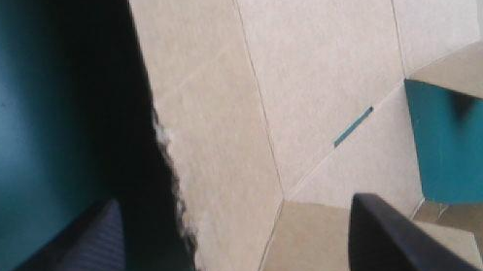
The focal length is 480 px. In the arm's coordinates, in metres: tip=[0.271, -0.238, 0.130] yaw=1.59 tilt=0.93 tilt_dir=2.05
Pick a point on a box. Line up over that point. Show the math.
Box: pixel (288, 14)
Spot straight below the gripper: (168, 217)
Gap right in the image ~ 0.115 m
Gap up in the image ~ 0.077 m
Image right, in the arm's axes = (cos(yaw), sin(yaw)) = (cos(1.59), sin(1.59)) = (-0.019, 1.000)
Image up, in the arm's axes = (-sin(yaw), cos(yaw)) = (-1.000, -0.019)
Move = gap right * image right + gap up * image up = 0.115 * (-0.019, 1.000) + 0.077 * (-1.000, -0.019) = (-0.079, 0.114) m
Goal = tip + move = (0.271, -0.238) + (-0.079, 0.114) = (0.192, -0.124) m
Length of the move = sqrt((-0.079)**2 + 0.114**2) = 0.139 m
Lined up before moving (within 0.02 m)? 0.139 >= 0.02, so no
